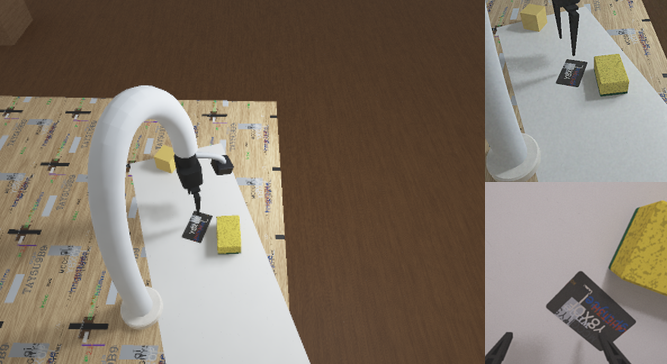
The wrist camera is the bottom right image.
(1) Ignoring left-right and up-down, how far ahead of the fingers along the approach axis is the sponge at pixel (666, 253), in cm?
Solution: 0.8 cm from the fingertips.
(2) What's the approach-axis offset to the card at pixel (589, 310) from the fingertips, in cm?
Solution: 4.7 cm from the fingertips.
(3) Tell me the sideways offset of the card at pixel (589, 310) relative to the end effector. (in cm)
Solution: I'd say 3.6 cm right.
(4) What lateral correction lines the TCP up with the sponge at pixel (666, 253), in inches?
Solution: Close to 3.1 in right.
